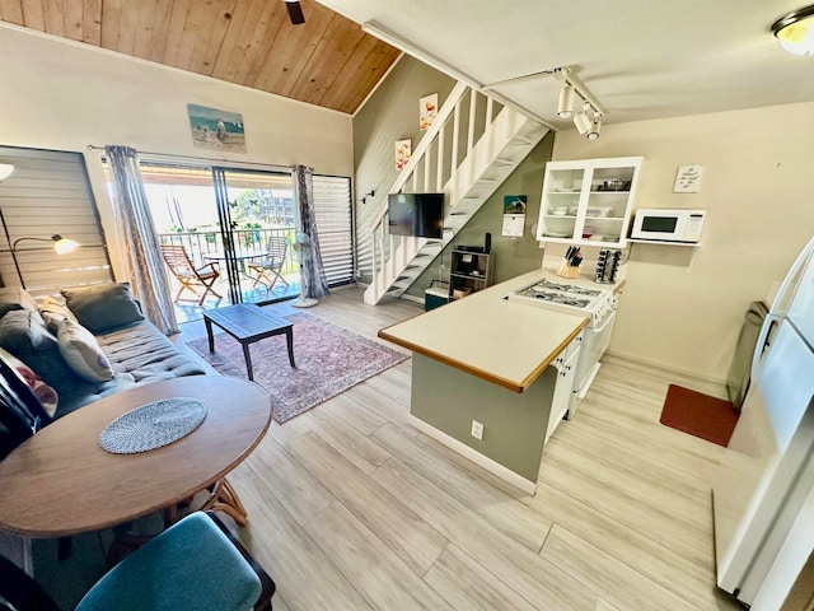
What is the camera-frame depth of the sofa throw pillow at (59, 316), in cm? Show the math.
Edge pixels: (36, 299), (56, 331)
Physical size parallel to the image plane ~ 28.0 cm
Apparent size = sqrt((56 - 36)**2 + (331 - 299)**2) = 38 px
Focal length ~ 320 px
Depth = focal length * physical size / apparent size = 320 * 28.0 / 38 = 235.8 cm
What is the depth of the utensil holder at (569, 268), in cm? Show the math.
Edge pixels: (557, 266), (578, 275)
Physical size parallel to the image plane ~ 21.2 cm
Apparent size = sqrt((578 - 557)**2 + (275 - 266)**2) = 23 px
Depth = focal length * physical size / apparent size = 320 * 21.2 / 23 = 295.0 cm
